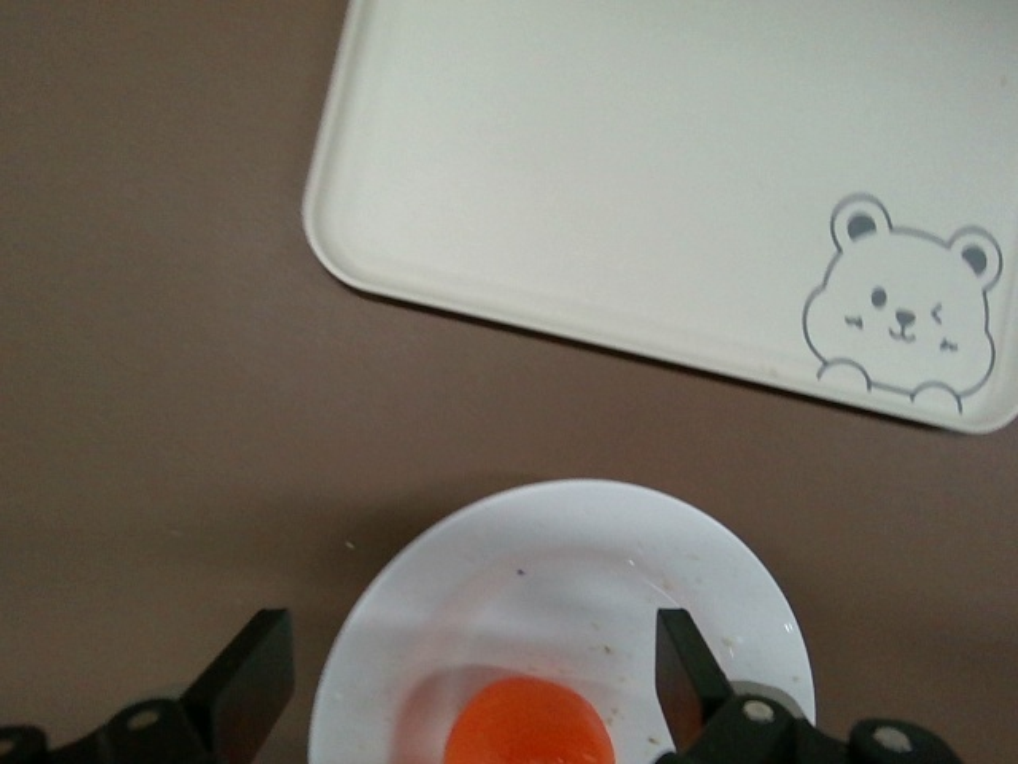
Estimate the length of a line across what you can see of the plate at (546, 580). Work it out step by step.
Physical size ≈ 19.5 cm
Edge pixels: (346, 623), (795, 620)
Size in the image = sqrt((795 - 346)^2 + (623 - 620)^2) = 449 px
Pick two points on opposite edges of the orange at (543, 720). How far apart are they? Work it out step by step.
Physical size ≈ 6.4 cm
Edge pixels: (457, 720), (600, 720)
Size in the image = 600 - 457 = 143 px
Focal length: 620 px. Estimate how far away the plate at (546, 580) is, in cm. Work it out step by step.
Depth = focal length * physical size / size in the image = 620 * 19.5 / 449 = 26.9 cm
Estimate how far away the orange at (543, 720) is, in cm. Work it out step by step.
Depth = focal length * physical size / size in the image = 620 * 6.4 / 143 = 27.7 cm
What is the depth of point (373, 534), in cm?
28.6
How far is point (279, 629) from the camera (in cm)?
14.4
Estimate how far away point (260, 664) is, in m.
0.133
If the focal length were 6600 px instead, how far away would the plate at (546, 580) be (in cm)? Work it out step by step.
Depth = focal length * physical size / size in the image = 6600 * 19.5 / 449 = 286.6 cm
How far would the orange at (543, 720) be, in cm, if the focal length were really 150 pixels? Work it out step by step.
Depth = focal length * physical size / size in the image = 150 * 6.4 / 143 = 6.7 cm
